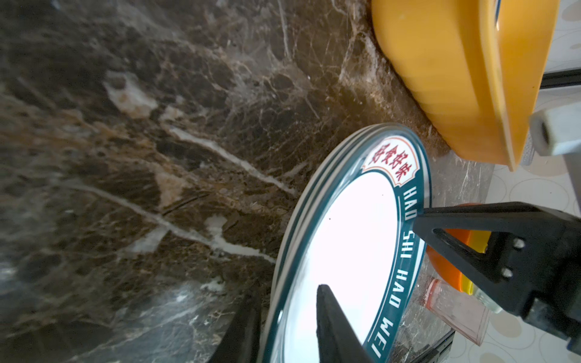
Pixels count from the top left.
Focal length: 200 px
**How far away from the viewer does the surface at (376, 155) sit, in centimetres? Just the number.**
14.9

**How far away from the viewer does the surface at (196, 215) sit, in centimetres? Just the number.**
10.0

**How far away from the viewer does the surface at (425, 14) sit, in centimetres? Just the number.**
11.8

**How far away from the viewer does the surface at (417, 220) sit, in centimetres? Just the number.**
18.5

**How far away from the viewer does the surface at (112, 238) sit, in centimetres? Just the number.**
8.2

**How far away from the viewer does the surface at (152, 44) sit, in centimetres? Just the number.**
8.0

